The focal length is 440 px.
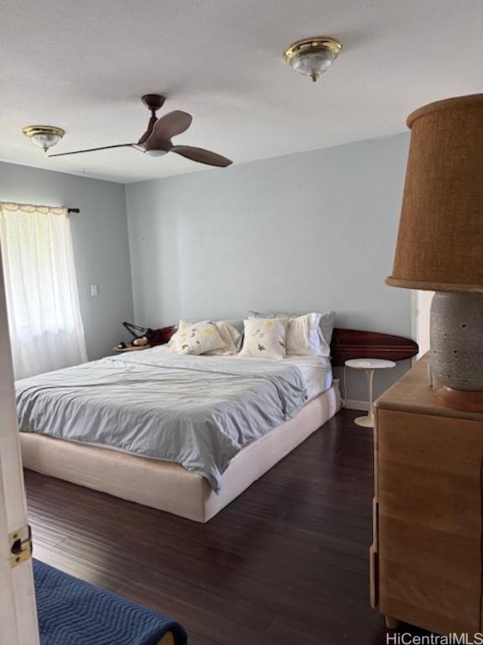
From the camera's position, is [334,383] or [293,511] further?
[334,383]

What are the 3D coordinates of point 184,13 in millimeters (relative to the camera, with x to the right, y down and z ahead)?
(-233, -1247, 1795)

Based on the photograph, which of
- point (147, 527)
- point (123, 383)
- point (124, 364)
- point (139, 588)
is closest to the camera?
point (139, 588)

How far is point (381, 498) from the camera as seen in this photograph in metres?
1.51

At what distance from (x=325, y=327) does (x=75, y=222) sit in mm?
2792

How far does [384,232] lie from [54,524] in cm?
328

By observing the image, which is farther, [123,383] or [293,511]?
[123,383]

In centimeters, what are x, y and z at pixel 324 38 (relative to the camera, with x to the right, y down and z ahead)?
(38, -129, 202)

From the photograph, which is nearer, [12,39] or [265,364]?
[12,39]

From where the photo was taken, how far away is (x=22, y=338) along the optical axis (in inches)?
160

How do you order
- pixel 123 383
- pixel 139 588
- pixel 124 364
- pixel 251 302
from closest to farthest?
1. pixel 139 588
2. pixel 123 383
3. pixel 124 364
4. pixel 251 302

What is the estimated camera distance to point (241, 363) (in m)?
3.74

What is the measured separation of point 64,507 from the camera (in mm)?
2574

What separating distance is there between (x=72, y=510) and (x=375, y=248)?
309 centimetres

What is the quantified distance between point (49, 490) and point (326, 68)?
287cm

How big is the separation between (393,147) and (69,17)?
2.78 m

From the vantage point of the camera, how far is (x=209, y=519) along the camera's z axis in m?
2.38

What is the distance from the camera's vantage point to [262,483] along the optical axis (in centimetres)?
280

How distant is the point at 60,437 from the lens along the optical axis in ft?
9.52

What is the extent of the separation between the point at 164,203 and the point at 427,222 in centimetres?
434

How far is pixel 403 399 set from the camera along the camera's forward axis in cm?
148

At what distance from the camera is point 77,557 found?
212 cm

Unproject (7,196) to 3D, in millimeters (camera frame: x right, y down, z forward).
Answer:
(-2098, -1122, 3969)
